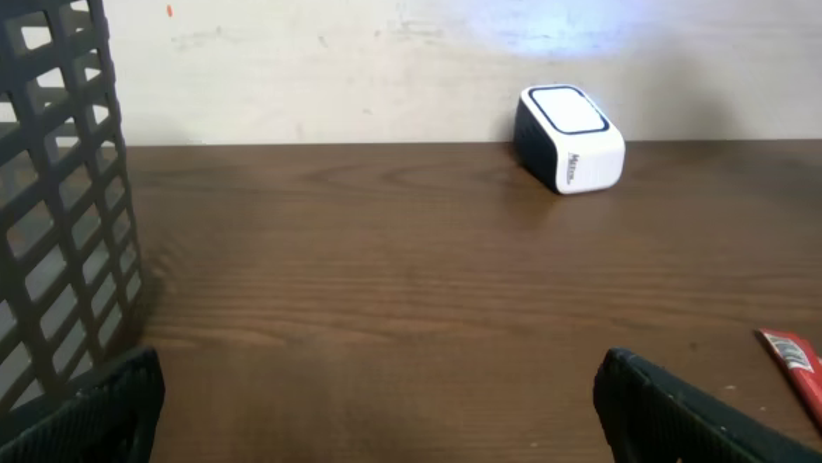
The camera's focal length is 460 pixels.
How far away along the pointing direction is the red wrapper at (791, 351) from the gripper fingertips in m? -> 0.170 meters
Is the red wrapper at (791, 351) on the gripper's right or left side? -> Right
